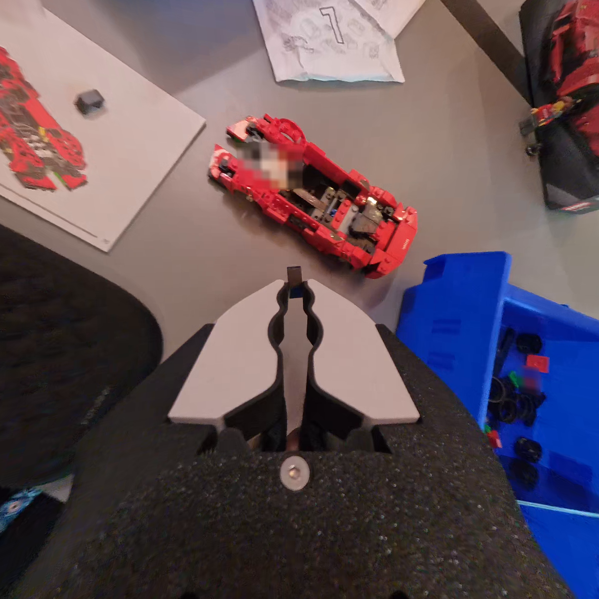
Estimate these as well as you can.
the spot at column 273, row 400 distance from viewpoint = 71 mm.
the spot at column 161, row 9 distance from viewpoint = 198 mm.
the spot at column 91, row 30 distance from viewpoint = 183 mm.
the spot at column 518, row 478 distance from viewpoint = 224 mm.
